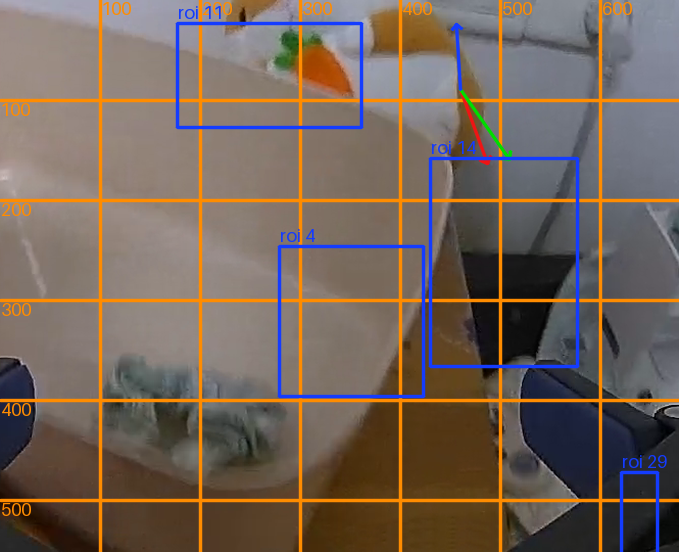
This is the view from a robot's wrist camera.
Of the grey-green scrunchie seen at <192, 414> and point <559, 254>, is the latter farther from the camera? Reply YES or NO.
YES

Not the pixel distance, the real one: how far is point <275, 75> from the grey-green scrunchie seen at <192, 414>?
Just about 16cm.

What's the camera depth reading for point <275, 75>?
The camera is 35cm from point <275, 75>.

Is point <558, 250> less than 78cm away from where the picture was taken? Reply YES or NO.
YES

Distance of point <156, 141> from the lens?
I'd say 39cm.

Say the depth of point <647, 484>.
Maybe 8cm.

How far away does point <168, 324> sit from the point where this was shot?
Somewhere near 39cm.

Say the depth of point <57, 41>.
Its depth is about 37cm.

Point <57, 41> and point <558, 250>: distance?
It's about 41cm.

